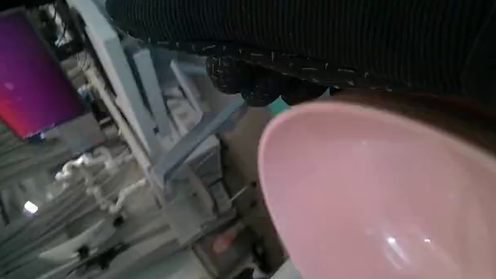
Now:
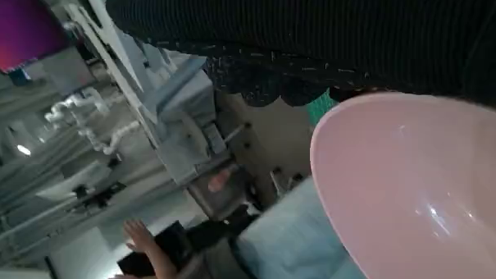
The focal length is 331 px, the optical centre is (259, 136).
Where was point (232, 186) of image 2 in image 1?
[238, 246]
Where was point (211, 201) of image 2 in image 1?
[217, 262]
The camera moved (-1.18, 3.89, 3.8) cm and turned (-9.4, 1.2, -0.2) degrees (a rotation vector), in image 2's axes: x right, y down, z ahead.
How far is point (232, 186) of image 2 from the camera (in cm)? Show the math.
Same point in image 1: (238, 246)
Lens distortion: small
With the camera's turn undone = (238, 246) rotated by (9.4, -1.2, 0.2) degrees = (232, 188)
Disparity in y = 188 − 186 = 2 px, too small to triangulate
Depth ≈ 387.6 cm
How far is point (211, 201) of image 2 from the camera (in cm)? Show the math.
Same point in image 1: (217, 262)
Lens distortion: small
With the camera's turn undone = (217, 262) rotated by (9.4, -1.2, 0.2) degrees = (212, 203)
Disparity in y = 203 − 201 = 2 px, too small to triangulate
Depth ≈ 386.8 cm
